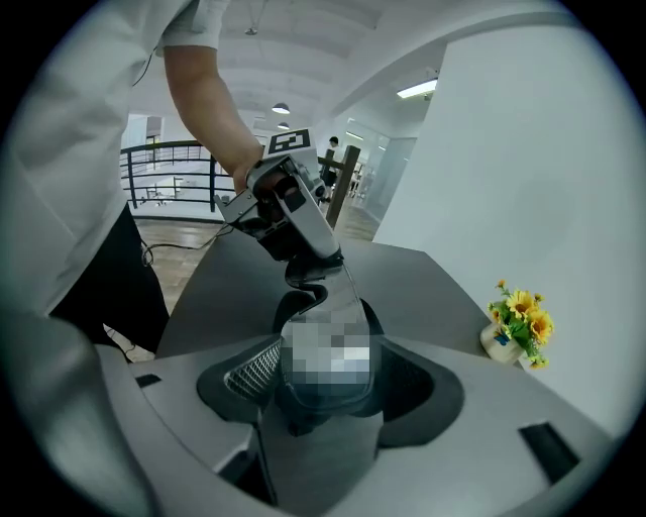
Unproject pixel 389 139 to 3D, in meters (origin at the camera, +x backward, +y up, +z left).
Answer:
(-3.311, 3.193, -1.678)

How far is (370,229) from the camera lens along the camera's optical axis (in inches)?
117.81

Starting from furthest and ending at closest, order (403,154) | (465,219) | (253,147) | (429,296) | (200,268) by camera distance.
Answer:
(403,154)
(465,219)
(429,296)
(200,268)
(253,147)

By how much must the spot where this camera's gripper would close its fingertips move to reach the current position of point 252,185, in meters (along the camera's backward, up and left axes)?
(-0.059, 0.143, 0.082)

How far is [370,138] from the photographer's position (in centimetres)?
335.9

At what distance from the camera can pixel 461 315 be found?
1.063 ft

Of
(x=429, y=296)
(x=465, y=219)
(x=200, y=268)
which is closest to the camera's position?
(x=200, y=268)

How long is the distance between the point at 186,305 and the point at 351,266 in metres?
0.339

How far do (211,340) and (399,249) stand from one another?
1.936 feet

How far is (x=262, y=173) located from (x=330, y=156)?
3.074 meters

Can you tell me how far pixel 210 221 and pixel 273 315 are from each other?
2.089 m

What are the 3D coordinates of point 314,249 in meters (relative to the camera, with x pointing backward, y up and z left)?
(-0.149, 0.009, 0.012)

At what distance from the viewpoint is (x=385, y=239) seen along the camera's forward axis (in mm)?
904

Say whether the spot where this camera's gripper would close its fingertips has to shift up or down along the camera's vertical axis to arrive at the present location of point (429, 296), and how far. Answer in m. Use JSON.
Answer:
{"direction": "down", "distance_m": 0.046}

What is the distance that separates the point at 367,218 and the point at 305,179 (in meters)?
3.682

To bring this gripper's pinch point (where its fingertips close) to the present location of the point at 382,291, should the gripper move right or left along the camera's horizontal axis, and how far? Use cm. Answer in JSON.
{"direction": "right", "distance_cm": 13.1}

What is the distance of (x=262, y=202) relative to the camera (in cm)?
19.4

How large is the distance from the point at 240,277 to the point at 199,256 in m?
1.389

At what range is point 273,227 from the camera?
0.210m

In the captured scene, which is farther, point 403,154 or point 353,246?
point 403,154

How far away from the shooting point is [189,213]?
158.9 centimetres

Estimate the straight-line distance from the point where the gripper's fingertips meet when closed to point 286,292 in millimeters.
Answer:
159

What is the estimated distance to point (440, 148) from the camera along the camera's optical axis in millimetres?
529

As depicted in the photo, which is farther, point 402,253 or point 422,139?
point 422,139

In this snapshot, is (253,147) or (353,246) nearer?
(253,147)

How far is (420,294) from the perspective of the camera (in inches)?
13.97

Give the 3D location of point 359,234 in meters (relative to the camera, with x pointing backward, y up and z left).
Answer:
(-2.616, 0.426, -0.586)
